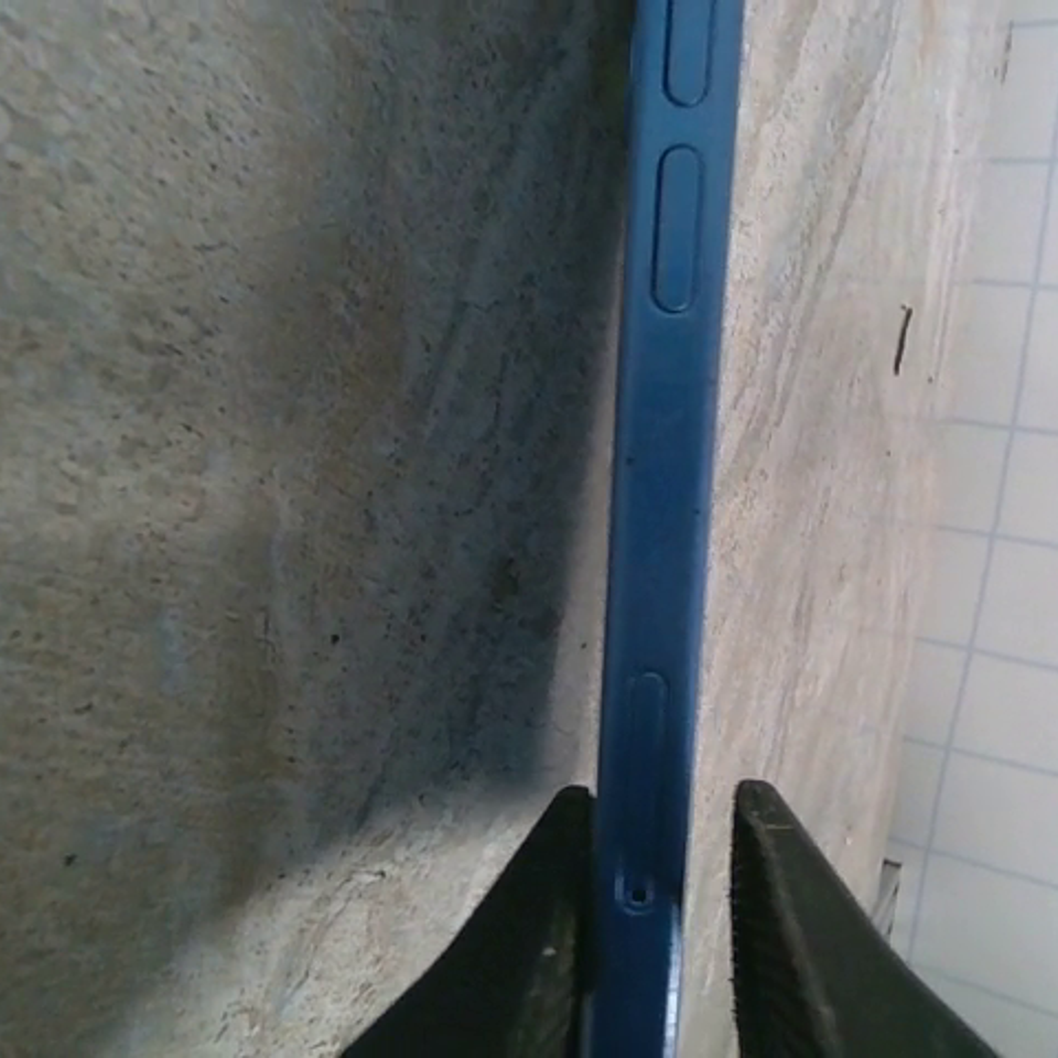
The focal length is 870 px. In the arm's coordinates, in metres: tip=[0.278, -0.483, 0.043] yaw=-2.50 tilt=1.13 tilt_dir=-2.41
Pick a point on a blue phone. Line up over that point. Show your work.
Blue phone: at (686, 45)
Spot straight below the gripper: (439, 756)
Gap right in the picture ≈ 0.005 m
Gap up in the picture ≈ 0.077 m
Picture right, in the arm's axes = (cos(yaw), sin(yaw)) = (cos(-2.50), sin(-2.50)) = (-0.801, -0.598)
Picture up, in the arm's axes = (-sin(yaw), cos(yaw)) = (0.598, -0.801)
Move = gap right × picture right + gap up × picture up = 0.005 × (-0.801, -0.598) + 0.077 × (0.598, -0.801) = (0.042, -0.065) m
Goal = tip + move = (0.278, -0.483) + (0.042, -0.065) = (0.320, -0.548) m
Length of the move = √(0.042² + (-0.065)²) = 0.077 m
Lined up to begin with (within 0.02 m)? 0.077 ≥ 0.02, so no
